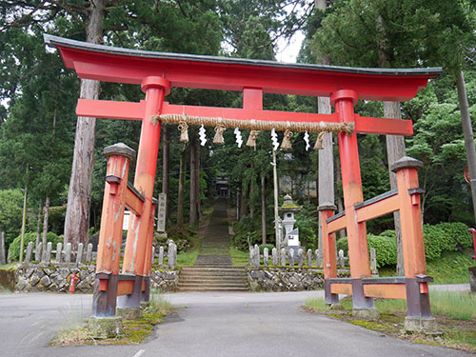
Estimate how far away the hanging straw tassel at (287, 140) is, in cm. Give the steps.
Opposite edges: (287, 129), (286, 150)
Physical span ≈ 36.3 cm
Apparent span = √((287 - 286)² + (150 - 129)²) = 21 px
Focal length ≈ 350 px
Depth = focal length × physical span / apparent span = 350 × 36.3 / 21 = 605.0 cm
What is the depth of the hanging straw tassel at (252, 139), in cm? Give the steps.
Opposite edges: (254, 130), (250, 147)
Physical span ≈ 30.3 cm
Apparent span = √((254 - 250)² + (147 - 130)²) = 17 px
Depth = focal length × physical span / apparent span = 350 × 30.3 / 17 = 623.8 cm
